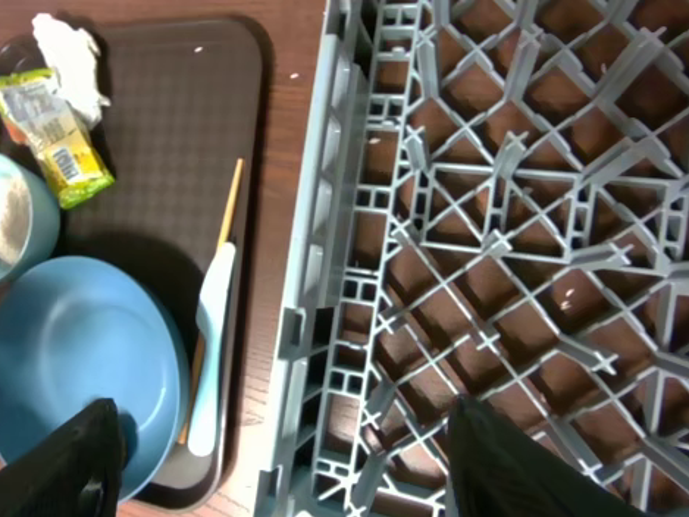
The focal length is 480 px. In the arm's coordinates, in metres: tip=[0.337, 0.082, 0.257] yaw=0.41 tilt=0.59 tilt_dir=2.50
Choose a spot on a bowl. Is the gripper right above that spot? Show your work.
Bowl: at (81, 345)
Spot straight below the gripper: (405, 337)
Error right in the picture ≈ -0.287 m
Error up in the picture ≈ -0.016 m
Picture right, in the arm's axes = (cos(yaw), sin(yaw)) = (cos(0.41), sin(0.41)) = (0.917, 0.399)
Picture up, in the arm's axes = (-sin(yaw), cos(yaw)) = (-0.399, 0.917)
Move = error right × picture right + error up × picture up = -0.287 × (0.917, 0.399) + (-0.016) × (-0.399, 0.917) = (-0.257, -0.129) m
Goal = tip + move = (0.337, 0.082) + (-0.257, -0.129) = (0.080, -0.047) m
Length of the move = √((-0.257)² + (-0.129)²) = 0.288 m
Lined up (within 0.02 m)? 0.288 ≥ 0.02, so no
